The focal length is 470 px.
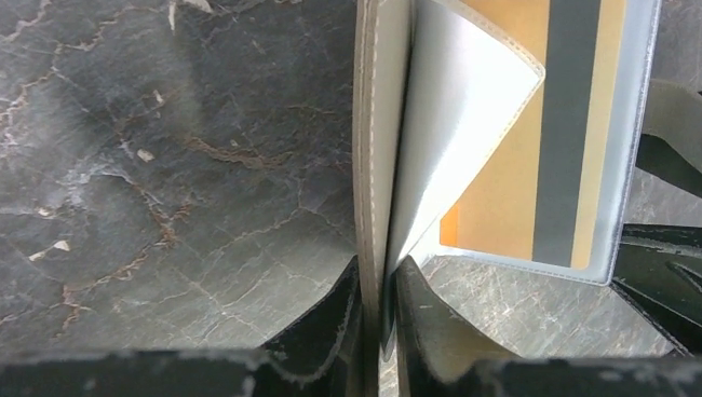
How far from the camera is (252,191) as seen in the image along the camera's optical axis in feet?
0.47

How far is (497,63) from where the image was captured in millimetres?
113

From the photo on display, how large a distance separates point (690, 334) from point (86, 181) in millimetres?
193

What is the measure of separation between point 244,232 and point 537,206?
0.09 meters

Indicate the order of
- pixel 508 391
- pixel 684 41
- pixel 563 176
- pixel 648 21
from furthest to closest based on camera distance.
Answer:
pixel 684 41, pixel 563 176, pixel 648 21, pixel 508 391

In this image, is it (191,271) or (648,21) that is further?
(191,271)

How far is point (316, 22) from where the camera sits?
0.14 m

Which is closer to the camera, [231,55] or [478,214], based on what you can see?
[231,55]

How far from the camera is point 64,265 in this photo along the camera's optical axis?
12.8cm

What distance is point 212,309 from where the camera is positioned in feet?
0.50

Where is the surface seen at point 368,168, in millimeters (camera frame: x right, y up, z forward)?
(5, 7, 113)

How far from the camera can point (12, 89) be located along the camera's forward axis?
4.35 inches

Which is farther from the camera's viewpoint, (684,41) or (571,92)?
(684,41)

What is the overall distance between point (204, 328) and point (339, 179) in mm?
65

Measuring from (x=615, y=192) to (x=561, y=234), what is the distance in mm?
22

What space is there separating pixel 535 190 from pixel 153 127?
0.368ft

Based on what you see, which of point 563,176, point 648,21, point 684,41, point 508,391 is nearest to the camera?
point 508,391

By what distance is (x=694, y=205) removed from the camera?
0.28 metres

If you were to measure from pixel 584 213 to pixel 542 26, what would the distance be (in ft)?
0.19

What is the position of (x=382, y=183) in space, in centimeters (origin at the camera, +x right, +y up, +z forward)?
(0.8, 0.4, 11.9)

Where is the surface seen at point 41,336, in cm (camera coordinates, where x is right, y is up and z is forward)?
(-8.4, -3.7, 13.2)

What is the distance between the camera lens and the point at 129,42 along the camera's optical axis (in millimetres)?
117

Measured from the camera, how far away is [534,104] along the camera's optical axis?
0.13 metres
